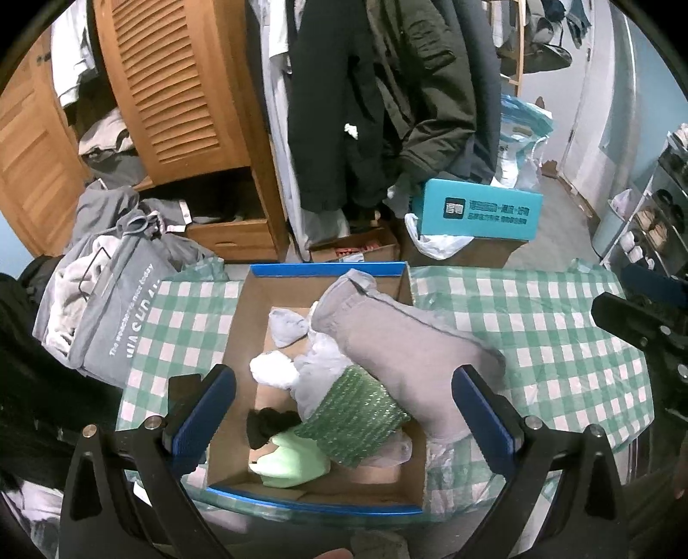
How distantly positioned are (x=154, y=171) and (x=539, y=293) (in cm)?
108.1

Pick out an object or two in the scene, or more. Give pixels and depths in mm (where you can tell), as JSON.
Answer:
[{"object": "hanging coats", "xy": [379, 99], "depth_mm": 456}, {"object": "teal box", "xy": [477, 211], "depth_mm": 541}, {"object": "wooden wardrobe", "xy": [172, 86]}, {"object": "cardboard box", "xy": [241, 327], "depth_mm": 333}, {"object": "grey rolled garment", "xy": [400, 336], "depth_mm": 249}, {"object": "grey laundry bag", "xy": [103, 318]}]

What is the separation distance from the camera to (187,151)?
579 mm

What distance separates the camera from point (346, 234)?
915 mm

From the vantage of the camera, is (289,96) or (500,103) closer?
(500,103)

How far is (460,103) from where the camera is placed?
0.389 metres

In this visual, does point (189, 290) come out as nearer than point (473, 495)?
No

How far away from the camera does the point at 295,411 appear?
0.344 m

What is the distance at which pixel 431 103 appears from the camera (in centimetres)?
42.9

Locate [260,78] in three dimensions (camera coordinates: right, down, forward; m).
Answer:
(-0.226, -0.581, 0.527)

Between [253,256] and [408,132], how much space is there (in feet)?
2.236

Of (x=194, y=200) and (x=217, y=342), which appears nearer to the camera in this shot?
(x=217, y=342)

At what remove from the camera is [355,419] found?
0.223 m

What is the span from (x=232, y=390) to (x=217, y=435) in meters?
0.208

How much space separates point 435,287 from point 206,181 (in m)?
1.019

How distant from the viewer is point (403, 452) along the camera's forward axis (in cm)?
22.9

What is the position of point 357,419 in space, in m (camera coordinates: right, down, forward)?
(0.014, 0.119, 0.223)

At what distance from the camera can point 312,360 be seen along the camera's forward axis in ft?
0.925
